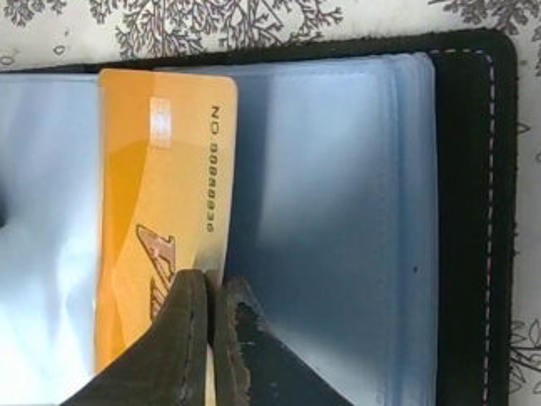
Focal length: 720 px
Distance of pixel (9, 398) from the lens, in meters? A rough figure will do.
0.20 m
What's the z-distance of pixel (109, 102) from the camera, in meters? A rough figure will do.
0.16 m
From this vantage point, how far off is pixel (358, 299), in meters? A rough figure will do.
0.14 m
In this picture, how far from the camera is pixel (55, 293), in meters? A rough figure will do.
0.19 m
I'd like the distance from the camera to pixel (236, 131). Measure in meters. A rough figure will do.
0.14 m
Find the distance between pixel (528, 169) and the camera. Measure in meters. A rough figure will do.
0.13 m
Compute the norm of the vector from pixel (9, 398) to pixel (109, 102). Measure in meters. A rough figure will do.
0.09 m
Report the point-to-point distance between pixel (471, 375) and pixel (55, 293). Measure in meters. A rough figure will do.
0.11 m
